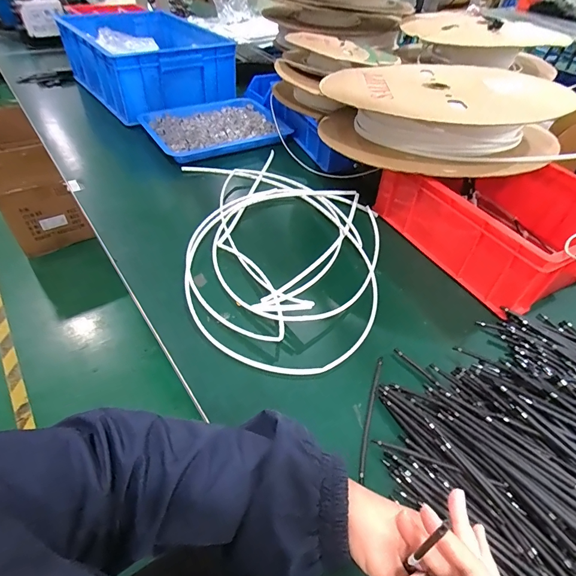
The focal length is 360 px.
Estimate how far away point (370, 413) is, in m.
0.427
